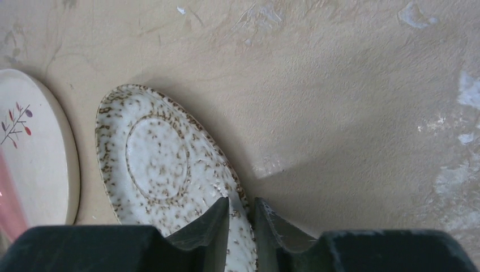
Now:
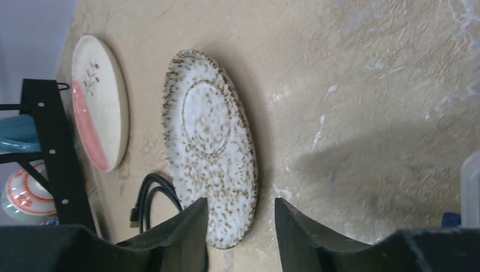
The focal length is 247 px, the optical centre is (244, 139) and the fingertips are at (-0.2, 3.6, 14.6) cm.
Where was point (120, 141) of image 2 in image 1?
[65, 219]
